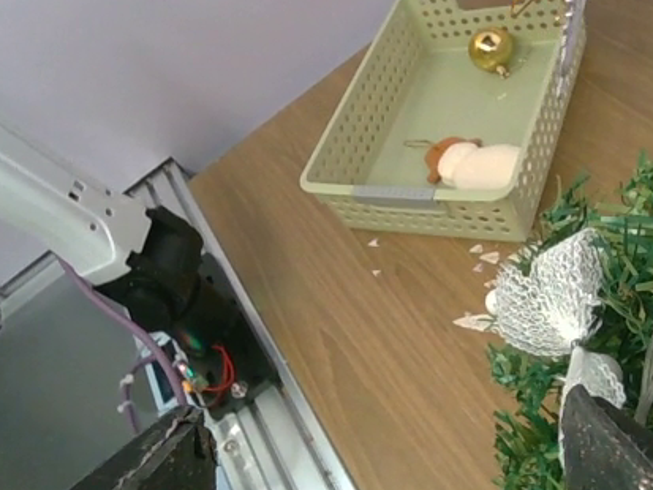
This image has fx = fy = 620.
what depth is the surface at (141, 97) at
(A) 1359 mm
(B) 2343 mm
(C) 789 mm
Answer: C
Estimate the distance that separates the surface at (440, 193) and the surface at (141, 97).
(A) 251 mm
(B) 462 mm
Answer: B
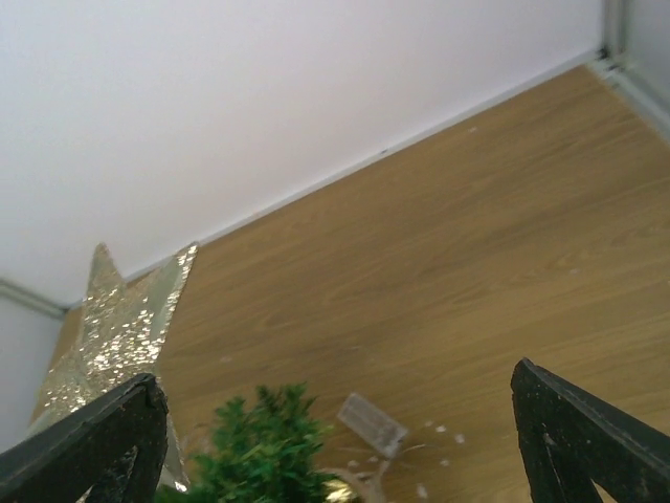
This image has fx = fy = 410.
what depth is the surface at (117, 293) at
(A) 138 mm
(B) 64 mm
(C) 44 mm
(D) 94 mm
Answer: A
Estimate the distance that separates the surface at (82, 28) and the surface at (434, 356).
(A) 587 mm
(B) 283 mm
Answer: A
